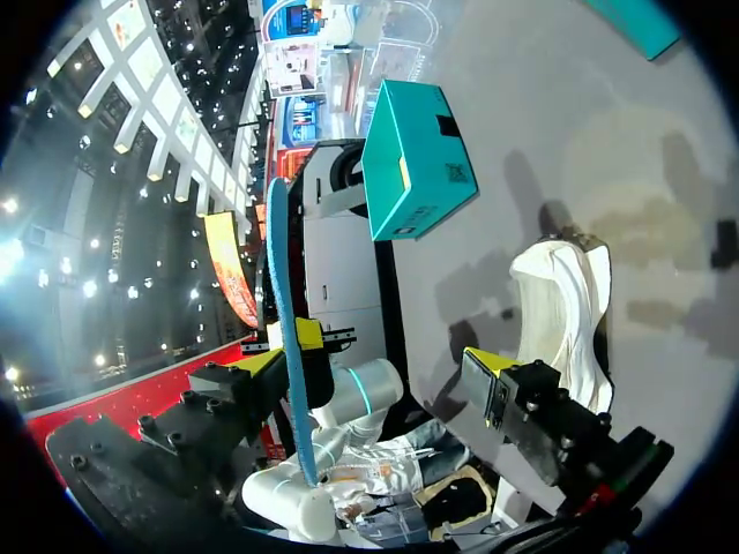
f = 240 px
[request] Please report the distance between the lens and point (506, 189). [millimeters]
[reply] 345 mm from the camera.
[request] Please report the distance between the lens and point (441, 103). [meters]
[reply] Looks like 0.447 m.
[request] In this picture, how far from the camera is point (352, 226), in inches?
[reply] Estimated at 110.7 in.
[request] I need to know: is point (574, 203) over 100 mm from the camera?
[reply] Yes.
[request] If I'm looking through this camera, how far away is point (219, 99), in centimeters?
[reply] I'd say 519.4 cm.
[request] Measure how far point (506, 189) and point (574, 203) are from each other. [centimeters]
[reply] Roughly 13.8 cm.
